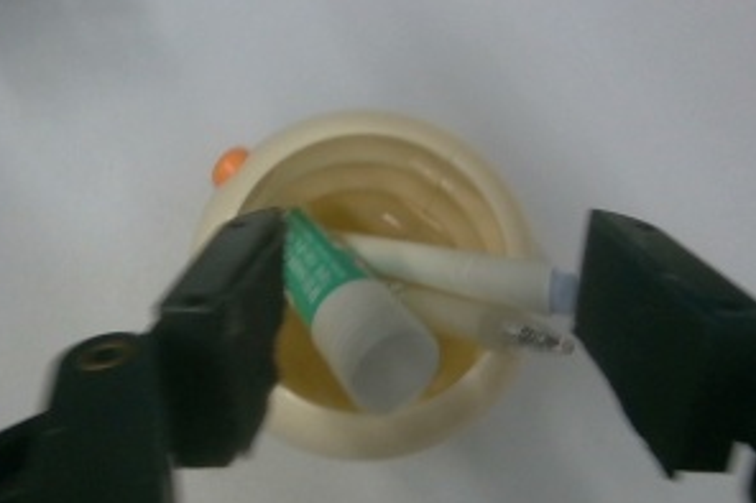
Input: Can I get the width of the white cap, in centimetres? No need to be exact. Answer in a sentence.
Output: The estimated width of the white cap is 2 cm.
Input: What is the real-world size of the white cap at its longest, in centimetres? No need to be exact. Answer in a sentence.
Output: A ruler laid along the white cap would read about 3 cm.
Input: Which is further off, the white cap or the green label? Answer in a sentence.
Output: Of the white cap and the green label, the one sitting further away is the green label.
